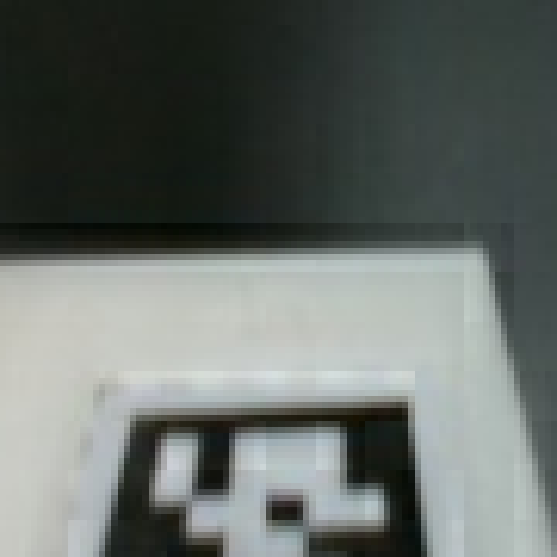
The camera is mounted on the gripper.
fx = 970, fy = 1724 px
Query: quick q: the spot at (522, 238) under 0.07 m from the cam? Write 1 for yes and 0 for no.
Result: 0
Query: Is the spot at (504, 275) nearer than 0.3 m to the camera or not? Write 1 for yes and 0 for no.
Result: 1
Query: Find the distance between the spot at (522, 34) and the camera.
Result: approx. 0.139 m
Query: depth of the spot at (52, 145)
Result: approx. 0.142 m
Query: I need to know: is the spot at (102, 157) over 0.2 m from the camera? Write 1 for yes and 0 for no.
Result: 0
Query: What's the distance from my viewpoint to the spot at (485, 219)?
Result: approx. 0.145 m
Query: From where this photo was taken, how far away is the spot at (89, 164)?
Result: approx. 0.142 m
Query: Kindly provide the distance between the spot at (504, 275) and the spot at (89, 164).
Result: approx. 0.062 m
